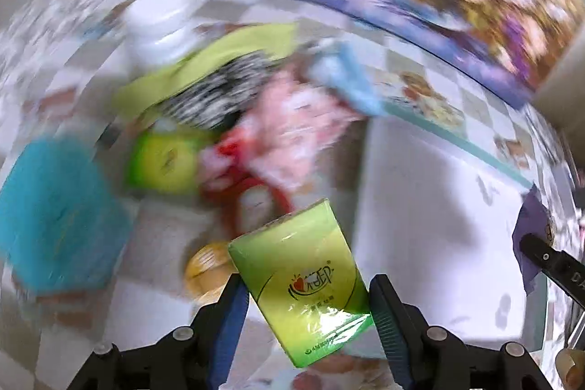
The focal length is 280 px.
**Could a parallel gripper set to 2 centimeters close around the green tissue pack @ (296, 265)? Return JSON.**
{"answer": false}

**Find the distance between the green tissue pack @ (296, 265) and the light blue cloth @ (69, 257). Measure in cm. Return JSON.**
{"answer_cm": 12}

